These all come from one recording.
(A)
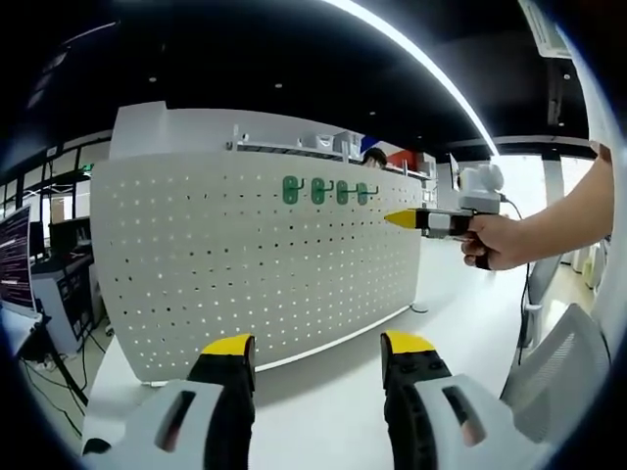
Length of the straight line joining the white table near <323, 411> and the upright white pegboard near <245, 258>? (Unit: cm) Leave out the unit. 26.1
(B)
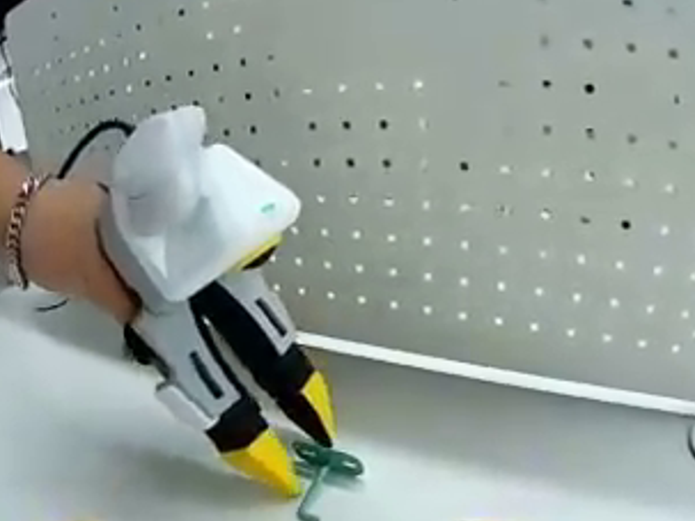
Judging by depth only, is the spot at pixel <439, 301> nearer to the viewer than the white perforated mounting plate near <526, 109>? No
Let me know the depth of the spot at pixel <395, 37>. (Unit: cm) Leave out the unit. 27.7
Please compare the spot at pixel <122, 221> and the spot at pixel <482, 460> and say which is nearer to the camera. spot at pixel <122, 221>
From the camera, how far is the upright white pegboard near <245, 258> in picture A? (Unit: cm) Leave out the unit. 29.0
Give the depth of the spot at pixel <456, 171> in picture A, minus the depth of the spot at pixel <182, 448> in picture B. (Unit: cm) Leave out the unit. 148.3
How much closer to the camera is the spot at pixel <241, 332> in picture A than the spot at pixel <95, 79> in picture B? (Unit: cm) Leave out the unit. 9.8
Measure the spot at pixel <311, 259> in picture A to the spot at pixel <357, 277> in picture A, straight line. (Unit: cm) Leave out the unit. 12.0
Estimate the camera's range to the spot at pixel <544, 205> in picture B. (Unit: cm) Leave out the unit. 27.9
